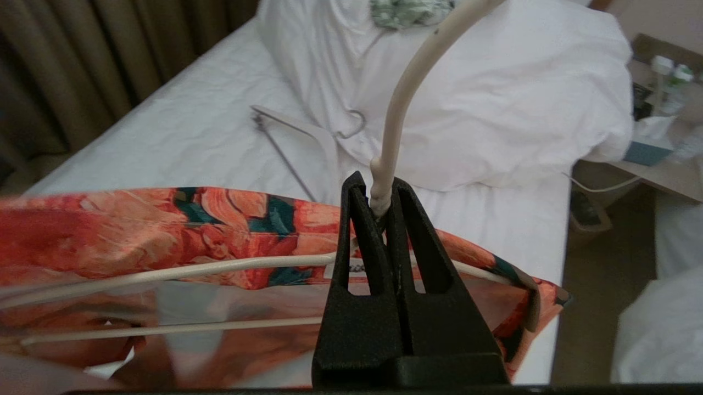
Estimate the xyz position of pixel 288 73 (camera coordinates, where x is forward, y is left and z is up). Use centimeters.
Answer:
(105.0, 19.2, 37.2)

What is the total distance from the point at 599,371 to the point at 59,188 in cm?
173.5

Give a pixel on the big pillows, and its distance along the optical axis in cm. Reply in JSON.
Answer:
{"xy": [494, 99], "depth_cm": 83.3}

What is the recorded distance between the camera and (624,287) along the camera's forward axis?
1.510 metres

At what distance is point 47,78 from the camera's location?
1221mm

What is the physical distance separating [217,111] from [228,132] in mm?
86

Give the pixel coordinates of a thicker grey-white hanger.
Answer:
(296, 129)

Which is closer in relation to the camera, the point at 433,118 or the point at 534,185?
the point at 433,118

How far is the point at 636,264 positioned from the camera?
1545mm

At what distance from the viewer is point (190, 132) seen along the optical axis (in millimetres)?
939

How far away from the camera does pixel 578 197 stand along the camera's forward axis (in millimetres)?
1422

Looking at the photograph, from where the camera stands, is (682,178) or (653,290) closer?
(653,290)

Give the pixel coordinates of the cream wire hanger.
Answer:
[401,93]

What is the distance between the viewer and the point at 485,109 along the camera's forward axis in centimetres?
83.1

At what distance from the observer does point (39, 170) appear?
143.3cm

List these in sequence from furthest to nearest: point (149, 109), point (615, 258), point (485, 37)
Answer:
point (615, 258)
point (149, 109)
point (485, 37)

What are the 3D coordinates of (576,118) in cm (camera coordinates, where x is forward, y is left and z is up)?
(88.5, -56.4, 20.3)

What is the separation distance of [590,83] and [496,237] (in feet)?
1.531

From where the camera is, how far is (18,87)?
1.274 metres

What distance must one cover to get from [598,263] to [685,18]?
38.70 inches
